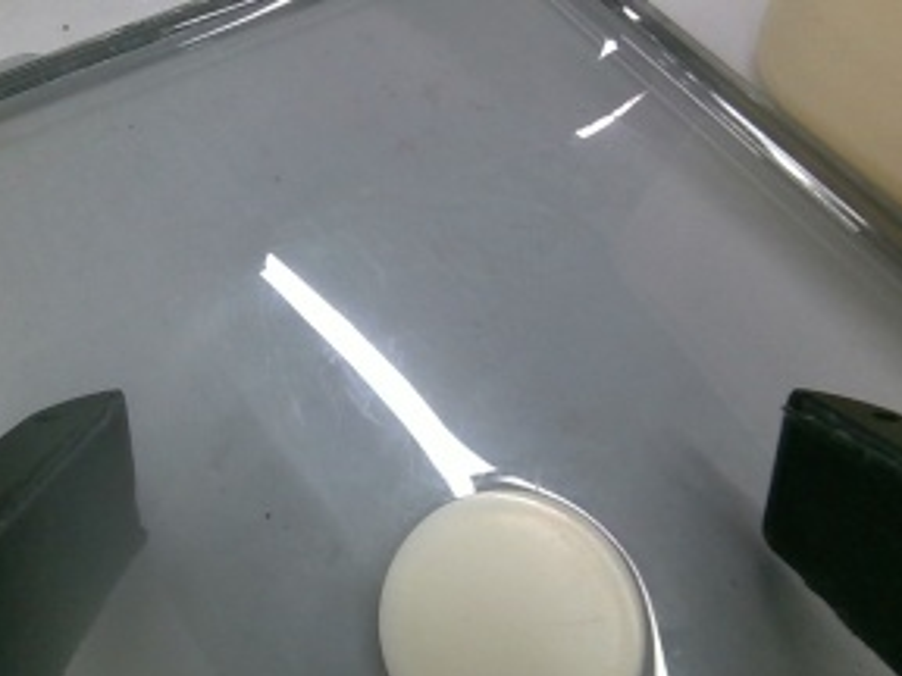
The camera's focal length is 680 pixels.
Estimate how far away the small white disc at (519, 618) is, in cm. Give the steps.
True size: about 3.5 cm
Opposite edges: (380, 618), (646, 618)
Apparent size = 646 - 380 = 266 px
Depth = focal length * true size / apparent size = 680 * 3.5 / 266 = 8.9 cm
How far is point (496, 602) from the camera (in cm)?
9.0
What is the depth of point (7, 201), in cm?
13.8
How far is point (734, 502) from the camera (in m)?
0.103
